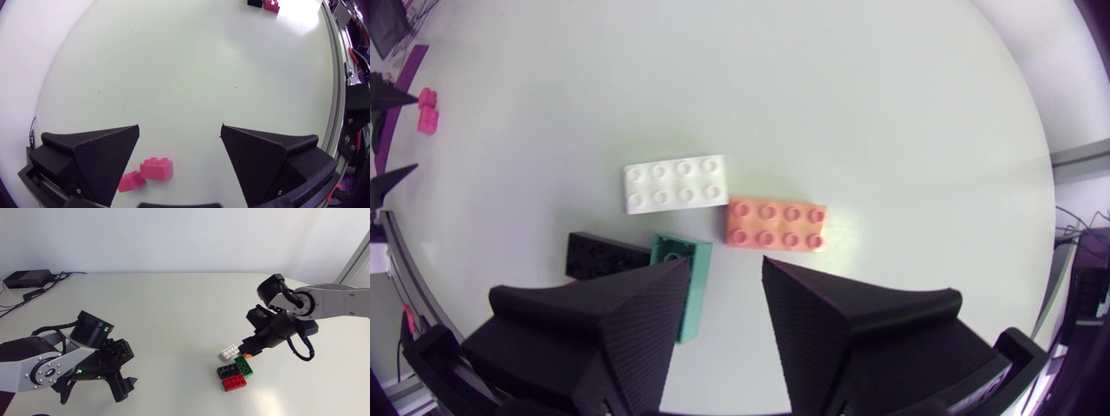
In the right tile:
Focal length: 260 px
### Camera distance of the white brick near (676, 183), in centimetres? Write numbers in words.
Sixteen centimetres

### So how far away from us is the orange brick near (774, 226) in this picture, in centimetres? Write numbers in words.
Sixteen centimetres

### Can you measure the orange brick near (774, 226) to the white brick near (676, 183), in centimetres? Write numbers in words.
Seven centimetres

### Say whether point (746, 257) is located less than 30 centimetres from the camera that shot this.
Yep

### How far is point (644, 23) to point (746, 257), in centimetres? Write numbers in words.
Twenty-one centimetres

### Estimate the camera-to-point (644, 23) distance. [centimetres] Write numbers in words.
Nineteen centimetres

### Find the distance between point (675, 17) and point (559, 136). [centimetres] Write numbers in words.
Fourteen centimetres

